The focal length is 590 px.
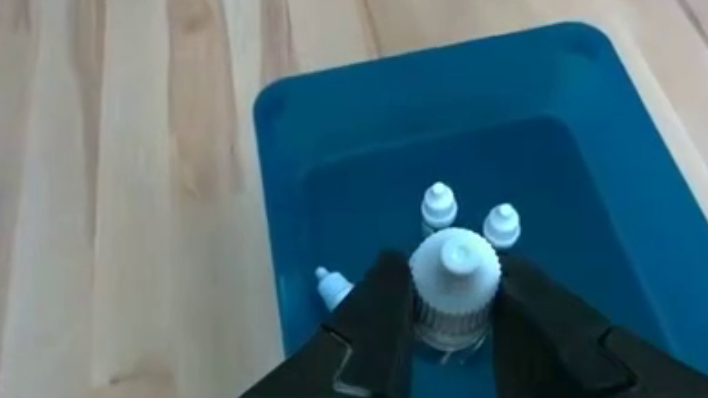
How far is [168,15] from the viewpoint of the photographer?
0.43 m

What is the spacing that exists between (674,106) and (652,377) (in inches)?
13.36

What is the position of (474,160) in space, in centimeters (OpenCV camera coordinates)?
(7.1, -2.2, 34.1)

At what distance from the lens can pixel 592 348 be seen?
6.7 cm

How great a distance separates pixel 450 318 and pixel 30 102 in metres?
0.39

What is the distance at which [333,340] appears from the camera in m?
0.07

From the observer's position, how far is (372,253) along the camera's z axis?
320 millimetres

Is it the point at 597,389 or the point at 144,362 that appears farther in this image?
the point at 144,362

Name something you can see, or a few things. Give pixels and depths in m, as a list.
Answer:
- white cap (457, 315): 0.096 m

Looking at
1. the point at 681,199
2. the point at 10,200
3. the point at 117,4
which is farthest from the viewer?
the point at 117,4

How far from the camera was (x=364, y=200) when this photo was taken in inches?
13.23

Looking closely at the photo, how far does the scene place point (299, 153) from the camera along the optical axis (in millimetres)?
340

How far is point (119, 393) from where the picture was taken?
30.3cm

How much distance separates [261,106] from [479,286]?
0.726 ft

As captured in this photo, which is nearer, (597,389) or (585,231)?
(597,389)

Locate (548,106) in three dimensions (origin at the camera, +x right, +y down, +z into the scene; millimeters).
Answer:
(118, -56, 347)

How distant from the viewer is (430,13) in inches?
15.99

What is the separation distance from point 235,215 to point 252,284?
0.04m
